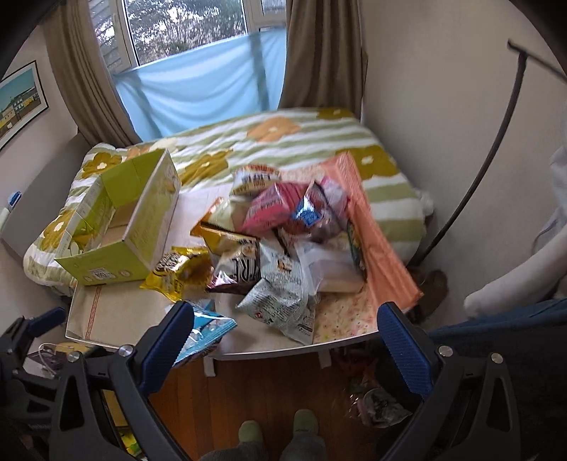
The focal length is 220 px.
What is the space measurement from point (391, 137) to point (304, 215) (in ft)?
3.386

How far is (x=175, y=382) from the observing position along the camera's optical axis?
0.853 m

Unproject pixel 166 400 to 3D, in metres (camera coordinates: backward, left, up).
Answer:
(-0.785, 0.623, -0.851)

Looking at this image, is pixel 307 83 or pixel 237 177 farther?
pixel 307 83

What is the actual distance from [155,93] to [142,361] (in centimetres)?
176.8

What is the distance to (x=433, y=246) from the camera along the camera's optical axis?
57.0 cm

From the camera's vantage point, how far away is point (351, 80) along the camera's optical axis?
113.6 cm

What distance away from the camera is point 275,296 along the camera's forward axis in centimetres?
25.9

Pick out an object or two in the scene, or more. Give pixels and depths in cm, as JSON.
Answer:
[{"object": "orange cloth", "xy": [383, 259], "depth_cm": 28.5}, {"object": "pink pack", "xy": [269, 206], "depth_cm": 34.4}]

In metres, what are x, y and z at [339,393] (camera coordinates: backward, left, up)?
(-0.800, -0.261, -0.716)

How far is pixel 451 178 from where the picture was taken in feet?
2.007

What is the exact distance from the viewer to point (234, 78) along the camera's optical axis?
117.5 cm

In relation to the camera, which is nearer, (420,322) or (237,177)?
(237,177)

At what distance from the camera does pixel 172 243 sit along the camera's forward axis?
0.413 m

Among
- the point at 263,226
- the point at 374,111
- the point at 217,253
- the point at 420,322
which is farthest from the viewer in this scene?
the point at 374,111

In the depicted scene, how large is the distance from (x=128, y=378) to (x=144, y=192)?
373 mm

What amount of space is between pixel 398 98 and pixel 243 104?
107.0cm

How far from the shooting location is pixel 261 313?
0.831 ft
